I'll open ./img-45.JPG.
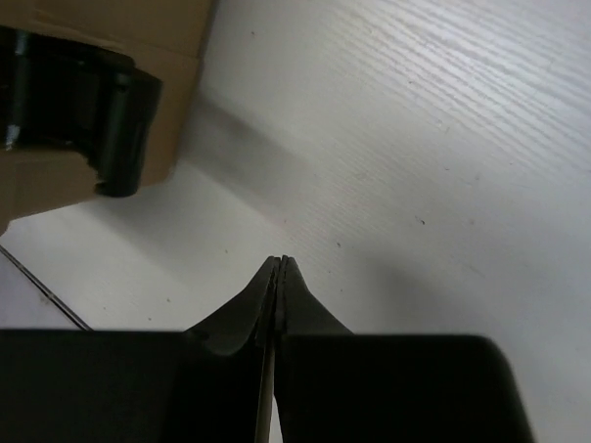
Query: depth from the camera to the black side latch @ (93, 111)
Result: 17.8 centimeters
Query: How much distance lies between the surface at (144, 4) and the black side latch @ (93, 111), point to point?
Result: 8.5 centimeters
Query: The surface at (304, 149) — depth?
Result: 27.7 centimeters
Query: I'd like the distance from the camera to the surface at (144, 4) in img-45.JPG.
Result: 22.0 centimeters
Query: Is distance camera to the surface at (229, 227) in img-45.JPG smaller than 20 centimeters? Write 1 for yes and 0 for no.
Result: 0
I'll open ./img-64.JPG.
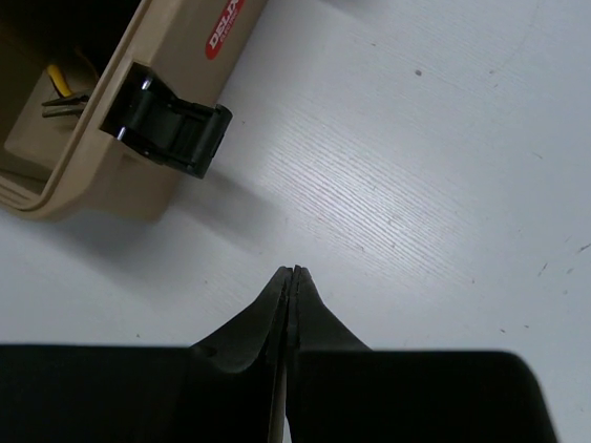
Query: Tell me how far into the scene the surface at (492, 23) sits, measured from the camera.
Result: 41.7 centimeters
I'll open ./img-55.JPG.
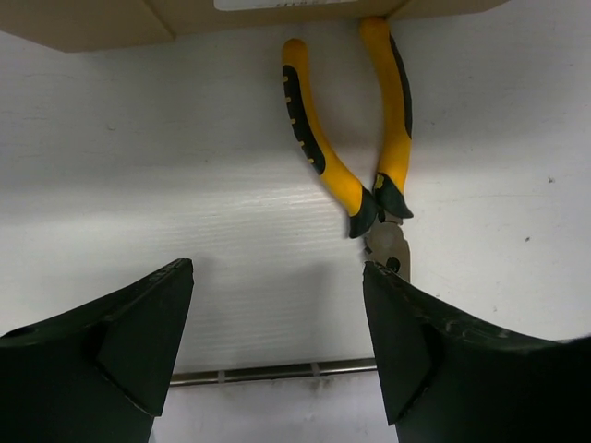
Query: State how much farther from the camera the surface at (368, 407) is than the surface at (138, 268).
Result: 3.3 centimeters
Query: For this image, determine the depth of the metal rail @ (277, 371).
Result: 20.5 centimeters
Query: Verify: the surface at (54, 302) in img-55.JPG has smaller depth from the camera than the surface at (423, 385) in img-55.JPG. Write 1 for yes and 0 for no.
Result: 0
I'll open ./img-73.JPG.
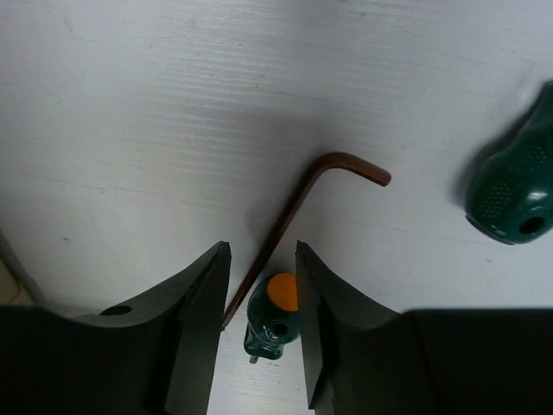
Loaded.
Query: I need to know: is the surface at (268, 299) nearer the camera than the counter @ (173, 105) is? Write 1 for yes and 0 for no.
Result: 0
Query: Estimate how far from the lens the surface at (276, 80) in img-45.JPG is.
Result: 27.5 centimeters
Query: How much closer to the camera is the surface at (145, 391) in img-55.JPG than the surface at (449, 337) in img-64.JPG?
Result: 27.5 centimeters
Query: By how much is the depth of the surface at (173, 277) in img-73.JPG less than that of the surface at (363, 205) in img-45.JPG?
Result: 16.7 centimeters
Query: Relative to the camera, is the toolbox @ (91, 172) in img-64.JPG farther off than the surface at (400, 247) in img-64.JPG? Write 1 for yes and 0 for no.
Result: 0
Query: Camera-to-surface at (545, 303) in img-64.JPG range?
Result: 37.1 centimeters
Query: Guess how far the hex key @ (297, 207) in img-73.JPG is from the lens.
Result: 16.5 centimeters
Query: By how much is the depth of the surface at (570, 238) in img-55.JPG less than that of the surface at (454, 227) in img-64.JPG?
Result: 18.4 centimeters
